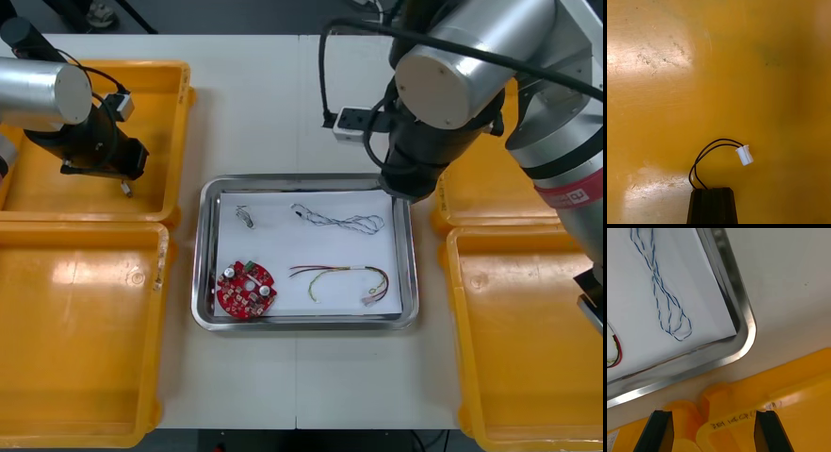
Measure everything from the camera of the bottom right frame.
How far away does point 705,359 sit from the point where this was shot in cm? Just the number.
21.2
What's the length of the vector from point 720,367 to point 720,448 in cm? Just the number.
9.8
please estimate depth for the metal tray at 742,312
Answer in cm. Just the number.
18.8
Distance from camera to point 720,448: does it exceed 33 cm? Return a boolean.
false
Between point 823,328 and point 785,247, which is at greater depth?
point 823,328
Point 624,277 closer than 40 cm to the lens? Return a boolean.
true
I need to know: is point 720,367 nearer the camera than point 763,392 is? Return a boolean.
false
